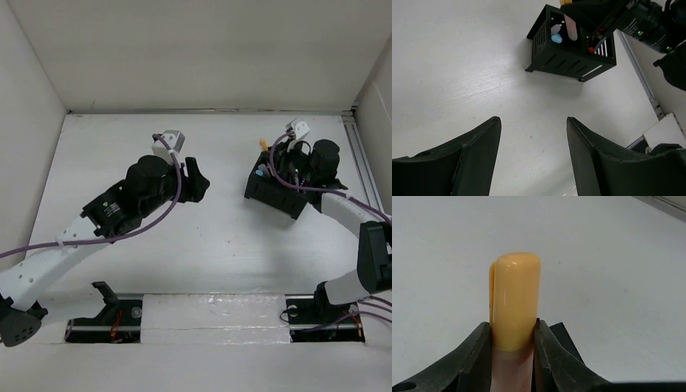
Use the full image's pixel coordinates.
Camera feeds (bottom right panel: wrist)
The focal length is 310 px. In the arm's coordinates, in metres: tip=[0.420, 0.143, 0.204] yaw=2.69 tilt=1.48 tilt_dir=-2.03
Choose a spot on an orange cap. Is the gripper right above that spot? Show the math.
Orange cap: pixel (514, 298)
Where the gripper would land: (514, 328)
Gap right in the picture ~ 0.001 m
Gap up in the picture ~ 0.000 m
Picture right, in the arm's axes = (cos(yaw), sin(yaw)) = (cos(2.69), sin(2.69)) = (-0.900, 0.436)
Picture up, in the arm's axes = (-sin(yaw), cos(yaw)) = (-0.436, -0.900)
Move = gap right * picture right + gap up * picture up = 0.001 * (-0.900, 0.436) + 0.000 * (-0.436, -0.900) = (-0.001, 0.000) m
New position = tip + move = (0.420, 0.143) + (-0.001, 0.000) = (0.419, 0.143) m
Length of the move = sqrt((-0.001)**2 + 0.000**2) = 0.001 m
Lined up (within 0.02 m)? 0.001 < 0.02, so yes
